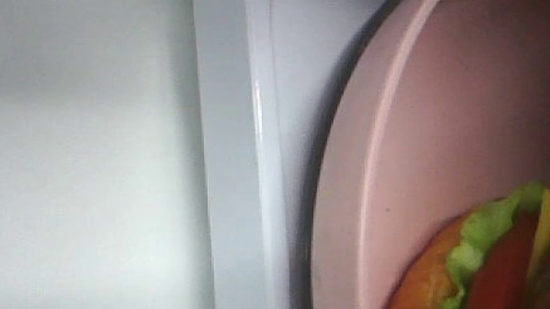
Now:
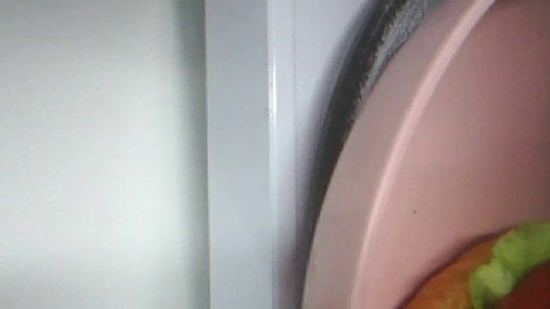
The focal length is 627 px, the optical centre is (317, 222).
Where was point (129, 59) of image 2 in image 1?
[137, 105]
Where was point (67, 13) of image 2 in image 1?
[81, 69]
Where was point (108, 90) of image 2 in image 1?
[121, 134]
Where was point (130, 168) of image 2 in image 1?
[143, 202]
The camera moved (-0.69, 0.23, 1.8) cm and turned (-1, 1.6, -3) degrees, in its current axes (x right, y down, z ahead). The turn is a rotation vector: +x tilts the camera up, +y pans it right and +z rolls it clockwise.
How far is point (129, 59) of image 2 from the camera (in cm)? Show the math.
Same point in image 1: (137, 105)
Lens distortion: small
With the camera's turn undone = (137, 105) rotated by (1, -1.6, 3) degrees = (124, 83)
Disparity in y = 83 − 59 = 24 px
Pixels from centre = 83 − 222 = -139 px
Depth = (focal length × move down − pixels from centre × move ahead) / disparity = (627 × 0.23 − (-139) × 1.8) / 24 = (144.21 − (-250.2)) / 24 = 394.41 / 24 = 16.4 cm
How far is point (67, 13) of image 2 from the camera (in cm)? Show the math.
Same point in image 1: (81, 69)
Lens distortion: small
With the camera's turn undone = (81, 69) rotated by (1, -1.6, 3) degrees = (68, 43)
Disparity in y = 43 − 13 = 30 px
Pixels from centre = 43 − 222 = -179 px
Depth = (focal length × move down − pixels from centre × move ahead) / disparity = (627 × 0.23 − (-179) × 1.8) / 30 = (144.21 − (-322.2)) / 30 = 466.41 / 30 = 15.5 cm
